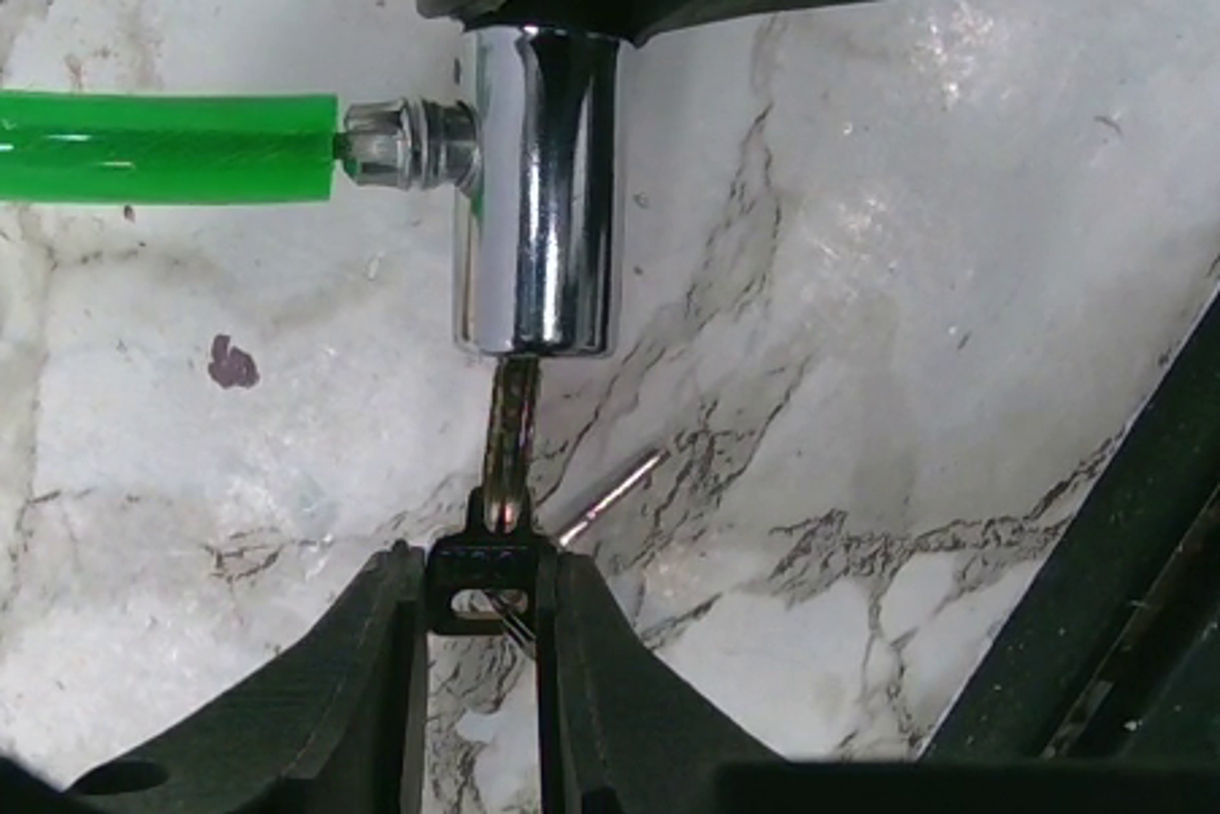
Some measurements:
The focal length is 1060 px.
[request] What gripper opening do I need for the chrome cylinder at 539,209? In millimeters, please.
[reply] around 18 mm
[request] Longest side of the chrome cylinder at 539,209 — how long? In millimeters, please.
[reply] around 37 mm
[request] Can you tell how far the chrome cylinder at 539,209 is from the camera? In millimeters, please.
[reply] around 122 mm
